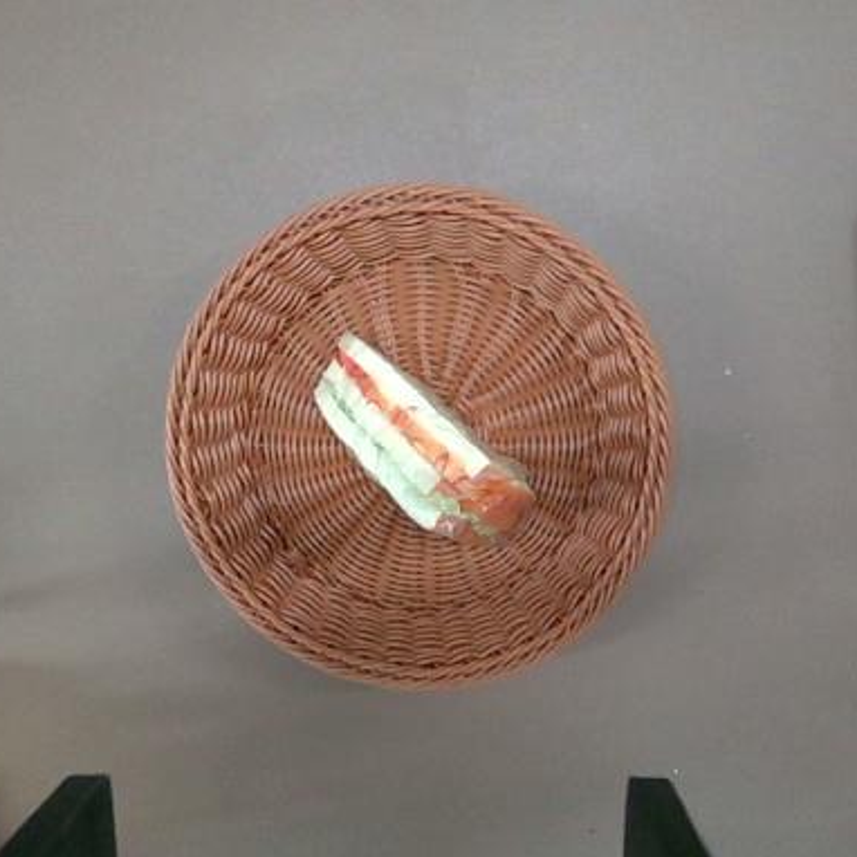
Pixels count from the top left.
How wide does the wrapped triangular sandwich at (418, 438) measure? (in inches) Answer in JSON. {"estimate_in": 2.0}
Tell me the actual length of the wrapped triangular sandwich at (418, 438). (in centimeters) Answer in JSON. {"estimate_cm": 14.0}
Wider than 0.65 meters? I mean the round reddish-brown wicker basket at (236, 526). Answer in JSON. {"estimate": false}
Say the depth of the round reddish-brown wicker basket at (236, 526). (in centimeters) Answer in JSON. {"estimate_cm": 53.9}
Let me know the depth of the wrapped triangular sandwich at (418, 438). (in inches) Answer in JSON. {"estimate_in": 17.7}
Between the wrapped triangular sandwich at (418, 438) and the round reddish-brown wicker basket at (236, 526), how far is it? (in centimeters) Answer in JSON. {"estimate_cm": 15.2}
